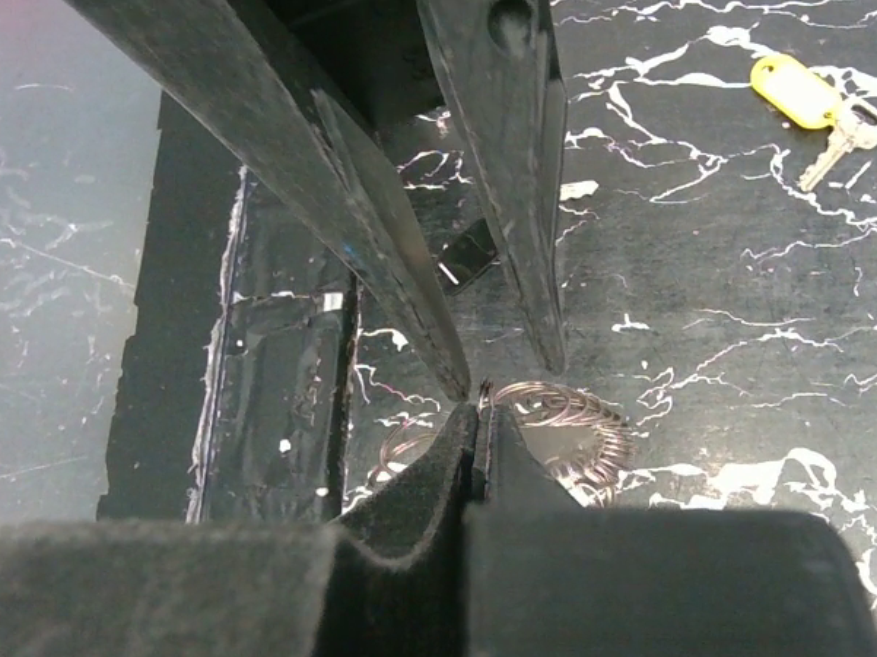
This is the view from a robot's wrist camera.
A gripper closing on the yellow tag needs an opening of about twenty-three millimetres.
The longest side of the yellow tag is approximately forty-seven millimetres.
